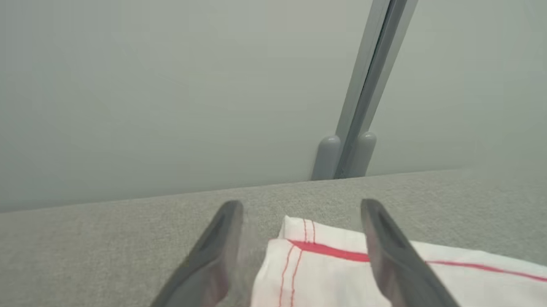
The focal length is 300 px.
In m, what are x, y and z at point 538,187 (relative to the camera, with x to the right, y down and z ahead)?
(0.240, 0.029, 0.240)

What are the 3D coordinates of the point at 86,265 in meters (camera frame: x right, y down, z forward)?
(-0.080, 0.048, 0.131)

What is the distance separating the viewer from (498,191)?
8.78 inches

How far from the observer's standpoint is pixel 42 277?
12.5cm

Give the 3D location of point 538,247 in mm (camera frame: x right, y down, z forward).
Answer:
(175, 61, 171)

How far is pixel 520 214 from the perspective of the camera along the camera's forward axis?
0.200m

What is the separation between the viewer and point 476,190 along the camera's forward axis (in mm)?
219

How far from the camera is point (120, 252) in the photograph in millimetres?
138

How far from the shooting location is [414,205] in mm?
192

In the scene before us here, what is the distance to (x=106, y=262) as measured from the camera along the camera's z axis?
0.437 ft

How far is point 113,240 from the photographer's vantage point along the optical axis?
14.4cm

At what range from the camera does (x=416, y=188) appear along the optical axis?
0.691 ft

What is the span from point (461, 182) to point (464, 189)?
0.036ft
